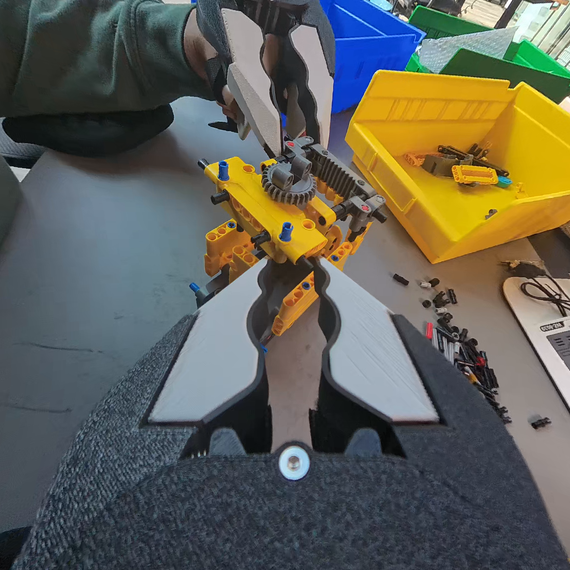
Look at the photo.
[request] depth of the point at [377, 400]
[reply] Approx. 66 millimeters
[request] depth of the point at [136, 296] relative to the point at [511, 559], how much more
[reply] Approx. 180 millimeters
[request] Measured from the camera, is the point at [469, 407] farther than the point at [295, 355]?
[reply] No
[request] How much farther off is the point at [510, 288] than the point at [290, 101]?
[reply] Approx. 75 millimeters
